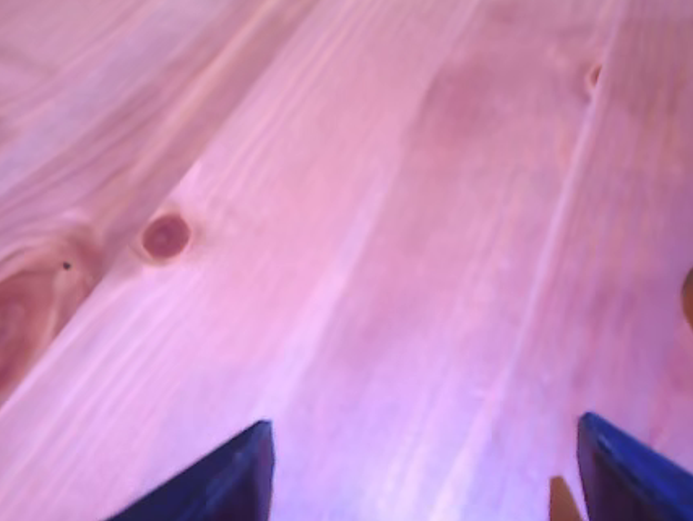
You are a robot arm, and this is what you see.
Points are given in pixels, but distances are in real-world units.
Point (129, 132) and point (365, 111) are 0.06 m apart.
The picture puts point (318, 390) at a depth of 0.15 m.
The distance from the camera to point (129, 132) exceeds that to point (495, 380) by 0.05 m.
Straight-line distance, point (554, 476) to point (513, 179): 0.08 m.
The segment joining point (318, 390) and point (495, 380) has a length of 0.04 m.
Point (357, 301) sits 0.17 m from the camera.
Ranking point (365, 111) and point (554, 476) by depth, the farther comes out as point (365, 111).
